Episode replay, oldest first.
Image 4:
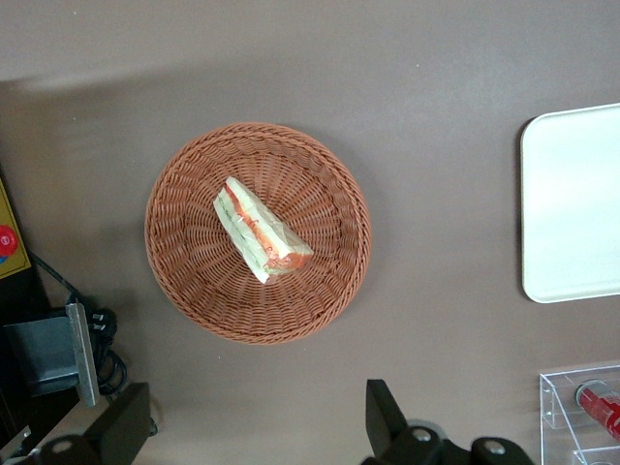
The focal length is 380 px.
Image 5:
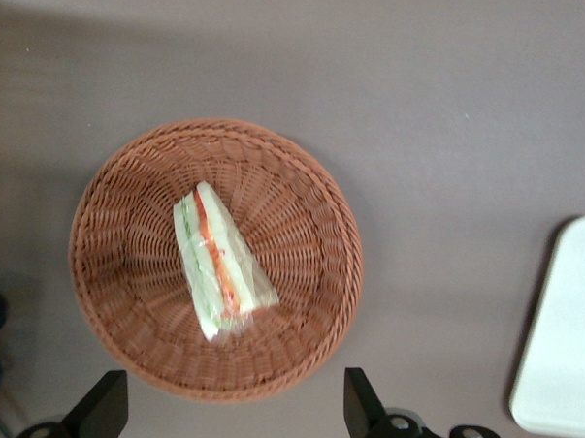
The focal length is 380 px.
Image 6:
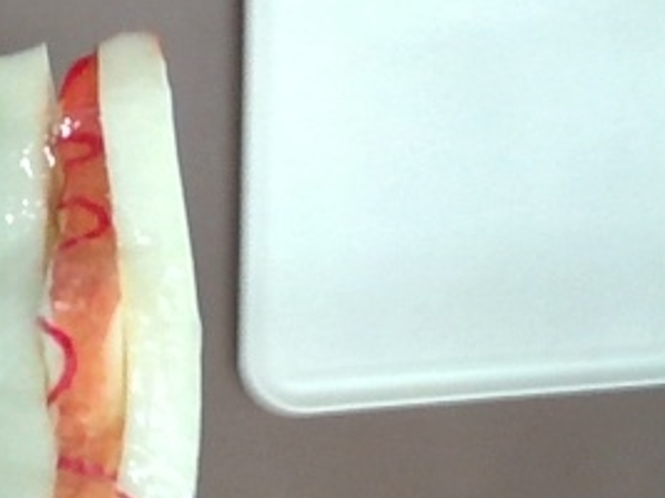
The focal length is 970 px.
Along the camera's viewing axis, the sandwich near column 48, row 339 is 4.7 inches out.
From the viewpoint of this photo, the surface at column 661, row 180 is 20.1 inches away.
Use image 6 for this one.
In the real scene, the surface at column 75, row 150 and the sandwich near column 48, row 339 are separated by 1.0 inches, point to point.
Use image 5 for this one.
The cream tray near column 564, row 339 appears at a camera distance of 17.1 inches.
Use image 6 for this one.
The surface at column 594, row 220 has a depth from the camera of 19.9 inches.
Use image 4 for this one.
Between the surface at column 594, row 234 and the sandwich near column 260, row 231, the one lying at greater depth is the surface at column 594, row 234.
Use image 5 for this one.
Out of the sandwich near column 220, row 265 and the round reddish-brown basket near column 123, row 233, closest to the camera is the sandwich.
